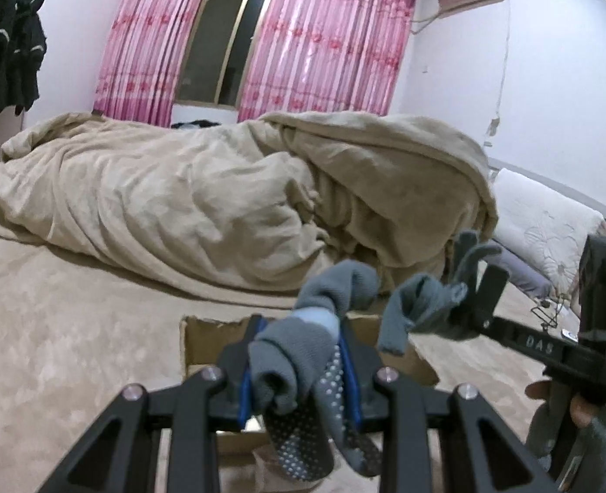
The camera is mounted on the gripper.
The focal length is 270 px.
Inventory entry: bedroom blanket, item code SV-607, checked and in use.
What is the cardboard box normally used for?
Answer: Holding or storing things
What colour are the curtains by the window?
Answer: The curtains are pink.
Which is closer to the camera if you compare the big beige blanket near (x=212, y=194) and the gray glove near (x=421, y=312)?
Answer: The gray glove
The big beige blanket near (x=212, y=194) is how far from the cardboard box near (x=195, y=347)? Round it.
Answer: 8in
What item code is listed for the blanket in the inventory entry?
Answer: SV-607
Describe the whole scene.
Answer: A bedroom is seen from a gripper that holds a bunched gray knit item with a dotted surface, above an open cardboard box on a bed. A large rumpled beige blanket lies across the bed, with curtains and a window behind it. On the right, a gloved hand is beside a second black gripper holding another gray knit item.
Work out how far the point at (x=413, y=68) is from the camera's viewpoint. Round it.
Answer: 95in
Which of these is closer to the viewer: the cardboard box near (x=195, y=347) or the point near (x=300, y=368)?
Answer: The point near (x=300, y=368)
